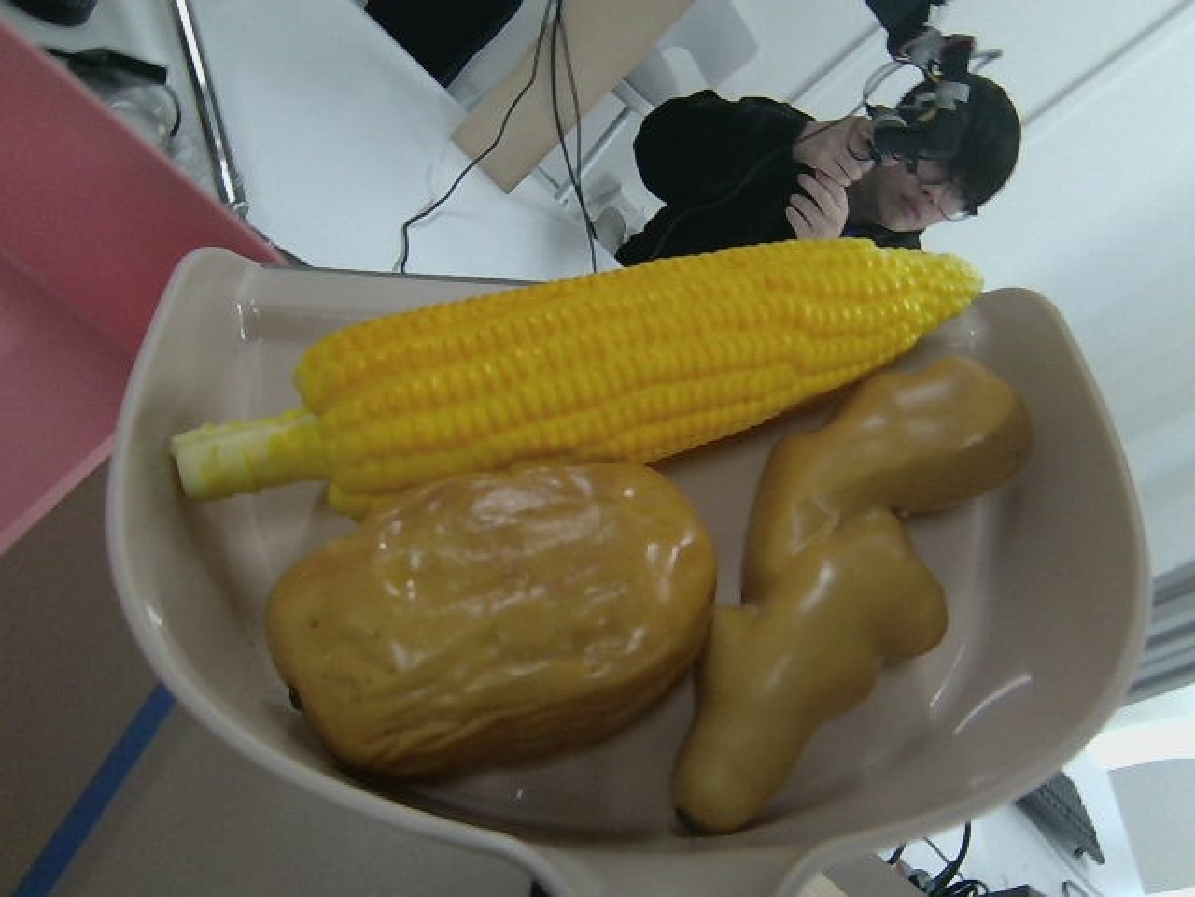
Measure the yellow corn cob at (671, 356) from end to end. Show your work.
Physical size ≈ 18.5 cm
Edge pixels: (173, 454), (969, 299)
Apparent size = sqrt((969 - 173)^2 + (454 - 299)^2) = 811 px
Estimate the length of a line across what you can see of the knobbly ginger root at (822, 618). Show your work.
Physical size ≈ 11.6 cm
Edge pixels: (724, 831), (942, 361)
Apparent size = sqrt((942 - 724)^2 + (831 - 361)^2) = 518 px
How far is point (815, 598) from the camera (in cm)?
17.5
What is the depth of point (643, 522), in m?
0.160
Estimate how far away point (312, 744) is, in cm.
15.7
